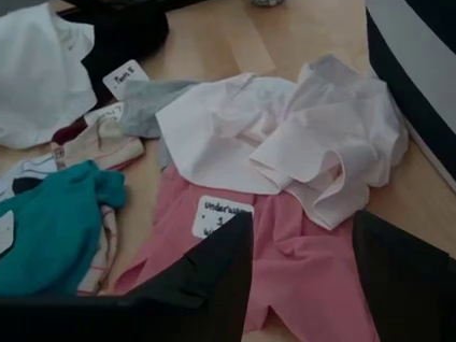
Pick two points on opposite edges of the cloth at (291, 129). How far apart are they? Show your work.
Real size ≈ 21.0 cm
Edges: (185, 93), (393, 164)
Size in pixels = √((393 − 185)² + (164 − 93)²) = 220 px
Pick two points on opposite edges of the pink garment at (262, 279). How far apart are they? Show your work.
Real size ≈ 10.6 cm
Edges: (246, 331), (290, 194)
Size in pixels = √((290 − 246)² + (331 − 194)²) = 144 px
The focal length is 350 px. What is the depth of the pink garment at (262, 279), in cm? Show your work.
Depth = focal length × real size / size in pixels = 350 × 10.6 / 144 = 25.8 cm
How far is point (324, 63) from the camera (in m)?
0.344
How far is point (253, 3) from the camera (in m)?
0.537
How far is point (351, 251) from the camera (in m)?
0.244
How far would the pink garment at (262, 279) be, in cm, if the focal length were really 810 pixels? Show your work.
Depth = focal length × real size / size in pixels = 810 × 10.6 / 144 = 59.6 cm
